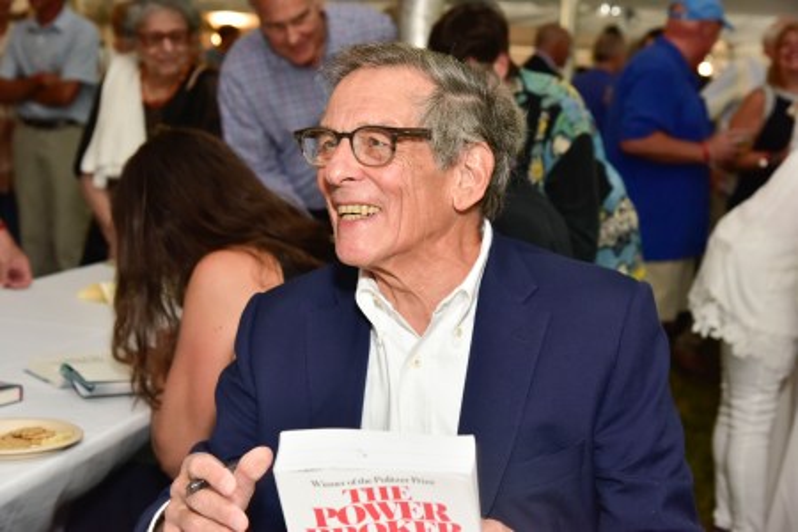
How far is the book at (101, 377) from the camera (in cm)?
257.4
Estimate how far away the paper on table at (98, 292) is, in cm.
359.0
